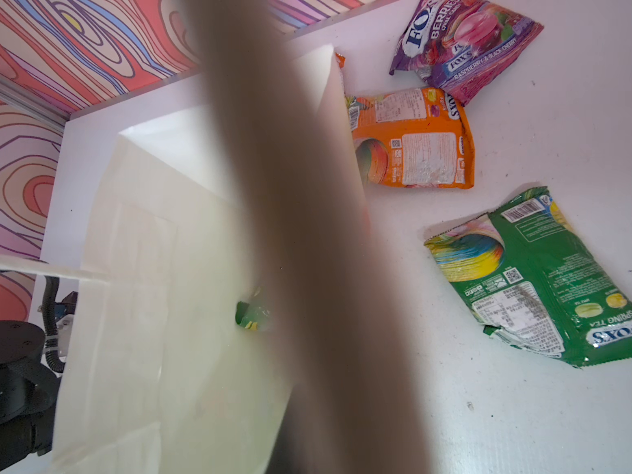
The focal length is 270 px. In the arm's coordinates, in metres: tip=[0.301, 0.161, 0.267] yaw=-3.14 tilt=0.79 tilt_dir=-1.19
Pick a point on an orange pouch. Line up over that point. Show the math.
Orange pouch: pixel (410, 126)
Spot straight below the gripper: (377, 341)
Gap right in the image: about 0.059 m
Gap up in the image: about 0.235 m
Image right, in the arm's axes = (cos(yaw), sin(yaw)) = (cos(-3.14), sin(-3.14)) = (-1.000, -0.002)
Image up, in the arm's axes = (-sin(yaw), cos(yaw)) = (0.002, -1.000)
Move = gap right * image right + gap up * image up = 0.059 * (-1.000, -0.002) + 0.235 * (0.002, -1.000) = (-0.059, -0.235) m
New position = tip + move = (0.301, 0.161) + (-0.059, -0.235) = (0.242, -0.074) m
Distance to move = sqrt((-0.059)^2 + (-0.235)^2) = 0.242 m
Lined up already (within 0.02 m)? 0.242 >= 0.02, so no
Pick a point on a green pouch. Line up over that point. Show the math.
Green pouch: pixel (531, 283)
Spot straight below the gripper: (377, 341)
Gap right in the image: about 0.150 m
Gap up in the image: about 0.054 m
Image right, in the arm's axes = (cos(yaw), sin(yaw)) = (cos(-3.14), sin(-3.14)) = (-1.000, -0.002)
Image up, in the arm's axes = (-sin(yaw), cos(yaw)) = (0.002, -1.000)
Move = gap right * image right + gap up * image up = 0.150 * (-1.000, -0.002) + 0.054 * (0.002, -1.000) = (-0.150, -0.054) m
New position = tip + move = (0.301, 0.161) + (-0.150, -0.054) = (0.151, 0.107) m
Distance to move = sqrt((-0.150)^2 + (-0.054)^2) = 0.159 m
Lined up already (within 0.02 m)? 0.159 >= 0.02, so no
